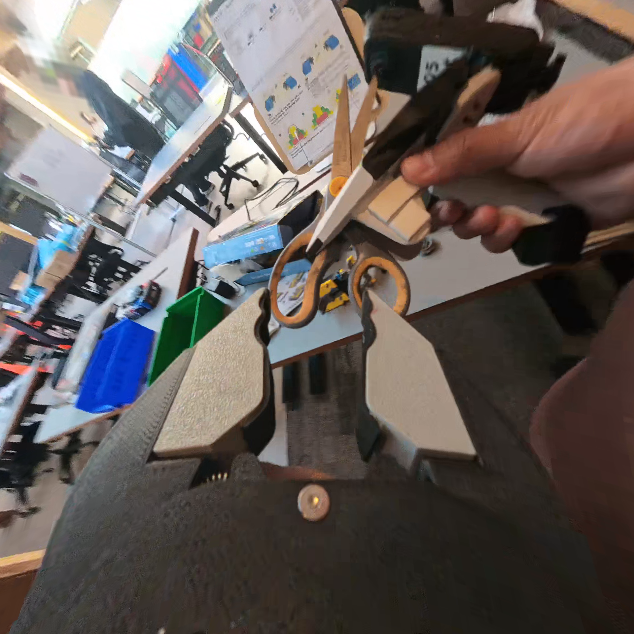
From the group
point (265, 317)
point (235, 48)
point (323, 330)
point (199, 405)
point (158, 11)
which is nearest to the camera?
point (199, 405)

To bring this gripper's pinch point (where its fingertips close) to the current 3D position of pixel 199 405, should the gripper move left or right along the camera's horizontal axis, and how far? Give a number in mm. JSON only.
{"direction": "left", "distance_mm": 32}

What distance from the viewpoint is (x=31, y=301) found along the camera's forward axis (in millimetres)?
3264

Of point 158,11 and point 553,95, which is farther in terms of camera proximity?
point 158,11

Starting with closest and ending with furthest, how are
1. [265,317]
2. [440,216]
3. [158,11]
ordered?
[265,317], [440,216], [158,11]

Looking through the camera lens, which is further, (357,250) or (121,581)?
(357,250)

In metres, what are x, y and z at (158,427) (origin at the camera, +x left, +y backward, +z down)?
(0.040, -0.067, 0.028)

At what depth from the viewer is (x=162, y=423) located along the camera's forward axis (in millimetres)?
68

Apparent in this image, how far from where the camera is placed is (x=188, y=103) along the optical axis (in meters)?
2.406

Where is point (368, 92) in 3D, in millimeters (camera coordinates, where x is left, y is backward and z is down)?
(-41, -214, -180)

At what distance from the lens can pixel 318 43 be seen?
2.181ft

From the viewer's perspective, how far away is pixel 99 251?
310.3 cm

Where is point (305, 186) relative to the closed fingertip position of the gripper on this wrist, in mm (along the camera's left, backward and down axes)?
(39, -760, -434)

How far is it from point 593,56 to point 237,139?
12.644 feet

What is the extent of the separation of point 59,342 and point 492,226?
12.309 ft

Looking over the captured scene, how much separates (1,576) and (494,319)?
1496 mm

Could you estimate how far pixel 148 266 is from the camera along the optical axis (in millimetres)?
1366

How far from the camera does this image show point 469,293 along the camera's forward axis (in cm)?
46.3

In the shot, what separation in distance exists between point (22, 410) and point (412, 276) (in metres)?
3.099

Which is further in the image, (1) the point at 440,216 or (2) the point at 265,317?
(1) the point at 440,216

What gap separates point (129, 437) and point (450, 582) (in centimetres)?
7.1

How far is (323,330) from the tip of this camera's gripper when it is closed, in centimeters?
47.4

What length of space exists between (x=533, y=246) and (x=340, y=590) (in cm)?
20.2

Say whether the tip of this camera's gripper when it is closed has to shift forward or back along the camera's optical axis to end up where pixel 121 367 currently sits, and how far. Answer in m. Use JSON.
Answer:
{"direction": "forward", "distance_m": 0.717}

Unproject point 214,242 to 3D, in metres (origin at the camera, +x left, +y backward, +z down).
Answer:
(0.299, -0.774, -0.216)

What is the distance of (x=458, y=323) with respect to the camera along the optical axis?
1.108 m

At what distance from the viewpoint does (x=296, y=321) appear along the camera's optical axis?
0.608 ft
